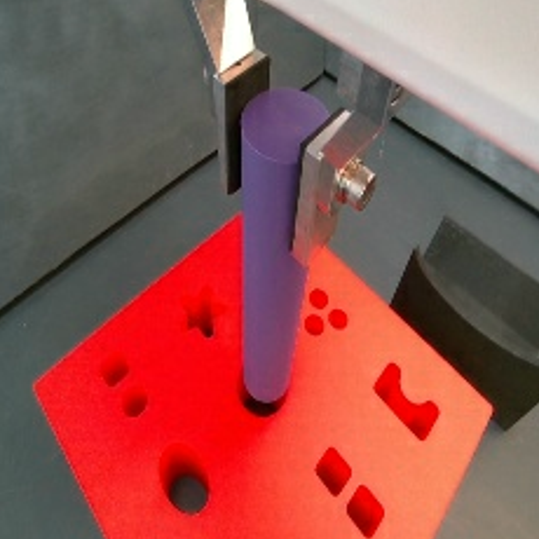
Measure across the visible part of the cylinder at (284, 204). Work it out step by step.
Real span ≈ 14.7 cm
Opposite edges: (284, 90), (284, 392)
Span in the image = 392 - 90 = 302 px
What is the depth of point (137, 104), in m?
0.40
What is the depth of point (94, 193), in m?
0.37
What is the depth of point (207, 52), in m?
0.13
